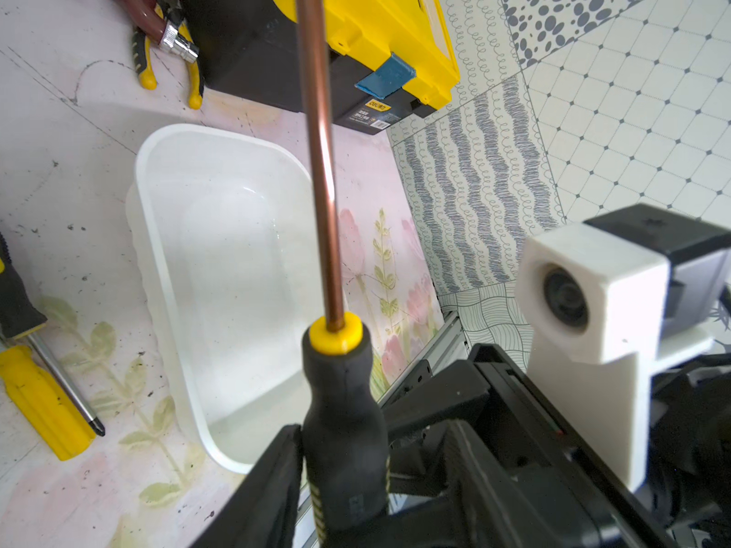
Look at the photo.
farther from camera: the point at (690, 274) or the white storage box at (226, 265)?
The white storage box at (226, 265) is deeper.
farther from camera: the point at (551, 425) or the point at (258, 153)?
The point at (258, 153) is deeper.
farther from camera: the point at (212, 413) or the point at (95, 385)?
The point at (212, 413) is deeper.
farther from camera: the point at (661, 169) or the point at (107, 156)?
The point at (661, 169) is deeper.
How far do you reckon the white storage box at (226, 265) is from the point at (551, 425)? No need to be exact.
Close to 28 cm.
